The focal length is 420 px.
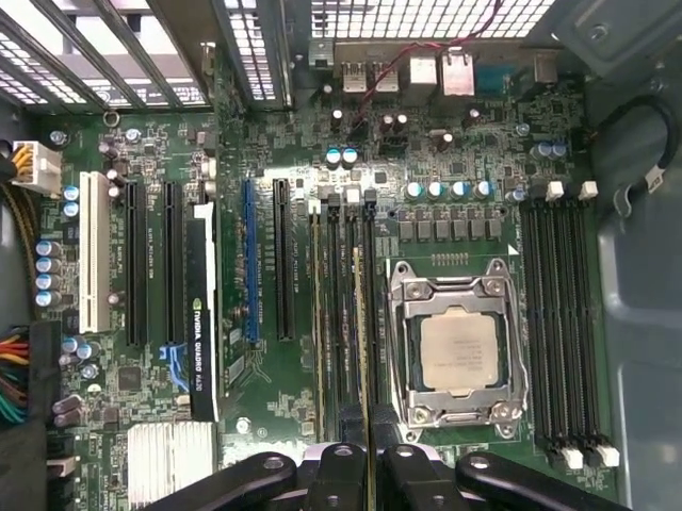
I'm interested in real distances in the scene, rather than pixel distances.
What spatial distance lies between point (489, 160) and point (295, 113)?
0.118 m

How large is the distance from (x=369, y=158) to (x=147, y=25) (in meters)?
0.162

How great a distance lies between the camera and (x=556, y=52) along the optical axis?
228 mm

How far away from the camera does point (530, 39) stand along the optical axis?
0.717 ft

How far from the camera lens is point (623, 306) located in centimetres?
23.7

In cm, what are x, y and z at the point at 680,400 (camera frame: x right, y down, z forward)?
(16.3, 6.7, 20.0)

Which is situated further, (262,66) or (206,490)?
(262,66)

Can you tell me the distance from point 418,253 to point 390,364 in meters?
0.065

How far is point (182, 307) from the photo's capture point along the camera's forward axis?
232 mm

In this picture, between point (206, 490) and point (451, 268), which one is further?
point (451, 268)

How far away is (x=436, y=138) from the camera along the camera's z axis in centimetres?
24.6

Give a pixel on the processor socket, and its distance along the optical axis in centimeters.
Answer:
(458, 350), 23.4 centimeters

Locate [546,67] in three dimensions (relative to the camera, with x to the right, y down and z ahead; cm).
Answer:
(11.4, -10.7, 23.0)

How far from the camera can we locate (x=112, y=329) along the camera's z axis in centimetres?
23.2

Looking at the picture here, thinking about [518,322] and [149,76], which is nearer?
[149,76]

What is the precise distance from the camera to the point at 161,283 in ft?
0.769

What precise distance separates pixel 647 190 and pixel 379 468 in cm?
20.4

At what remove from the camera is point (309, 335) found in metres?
0.237

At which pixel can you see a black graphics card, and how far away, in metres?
[201,310], 0.168 metres
